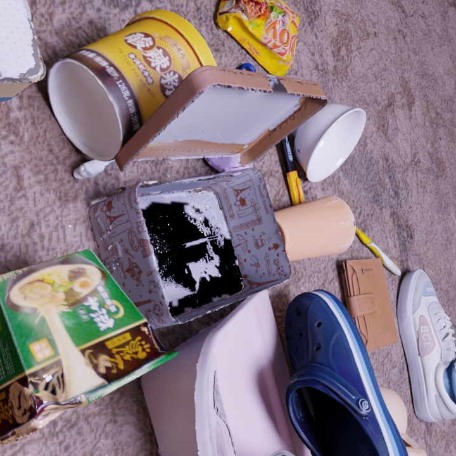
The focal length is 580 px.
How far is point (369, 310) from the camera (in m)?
0.83
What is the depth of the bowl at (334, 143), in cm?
79.1
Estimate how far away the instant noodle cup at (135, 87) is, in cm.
53.1
